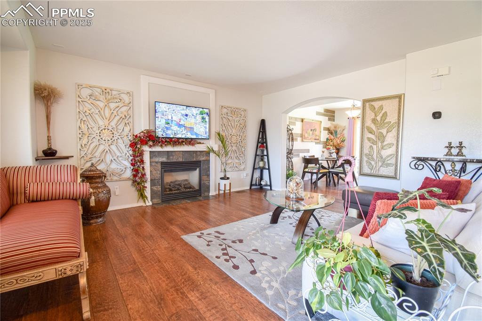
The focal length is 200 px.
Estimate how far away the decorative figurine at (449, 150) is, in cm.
259.6
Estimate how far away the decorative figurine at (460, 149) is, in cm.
246.7
